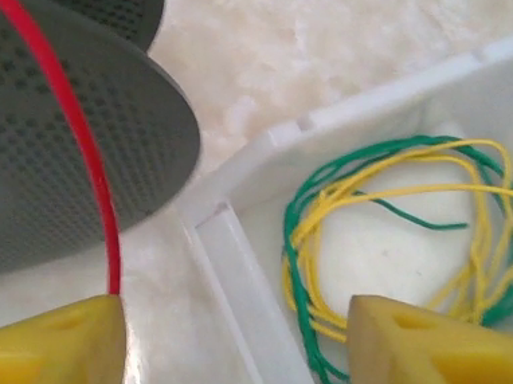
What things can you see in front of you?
White tray, green and yellow cords, red cord, dark grey perforated objects, yellow gripper fingers.

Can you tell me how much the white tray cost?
I can't tell what the tray cost from a photo.

Robot, how far forward along the gripper's axis is the yellow-green coil at pixel (x=296, y=253) from your fingertips in mm?
128 millimeters

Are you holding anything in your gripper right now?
No, the jaws look open and empty.

